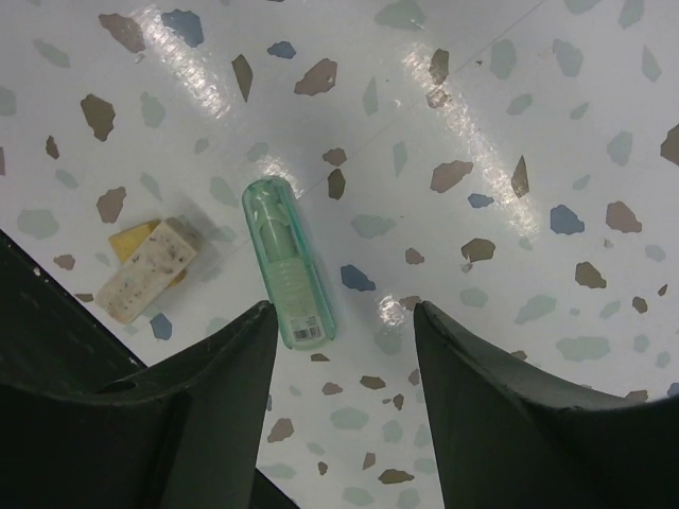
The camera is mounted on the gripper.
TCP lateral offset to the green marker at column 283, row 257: 3 cm left
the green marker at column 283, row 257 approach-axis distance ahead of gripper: 4 cm
